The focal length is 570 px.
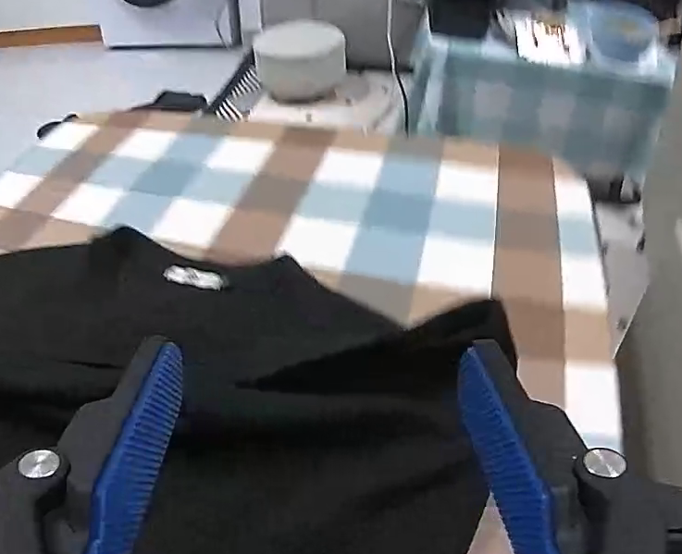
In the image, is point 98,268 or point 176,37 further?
point 176,37

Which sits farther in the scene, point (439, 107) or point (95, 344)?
point (439, 107)

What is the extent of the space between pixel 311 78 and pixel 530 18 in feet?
2.493

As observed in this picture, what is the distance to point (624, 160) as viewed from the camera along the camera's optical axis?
1.253 m

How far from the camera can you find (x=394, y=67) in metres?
1.867

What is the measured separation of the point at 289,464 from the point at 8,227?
437mm

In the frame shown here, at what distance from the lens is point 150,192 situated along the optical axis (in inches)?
23.79

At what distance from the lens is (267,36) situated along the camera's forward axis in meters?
1.788

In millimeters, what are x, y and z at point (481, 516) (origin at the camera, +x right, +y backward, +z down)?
(87, -323, 150)

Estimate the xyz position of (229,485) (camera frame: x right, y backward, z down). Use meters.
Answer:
(-0.069, -0.339, 0.134)

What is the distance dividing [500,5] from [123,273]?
1.193 metres

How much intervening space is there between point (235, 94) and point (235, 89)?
42 millimetres

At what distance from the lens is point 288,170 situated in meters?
0.632

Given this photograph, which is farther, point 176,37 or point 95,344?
point 176,37

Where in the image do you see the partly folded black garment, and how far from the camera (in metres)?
(294, 464), 0.349 metres

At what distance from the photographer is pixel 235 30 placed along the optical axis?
86.25 inches

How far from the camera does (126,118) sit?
29.29 inches

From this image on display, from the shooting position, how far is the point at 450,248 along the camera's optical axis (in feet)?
1.745
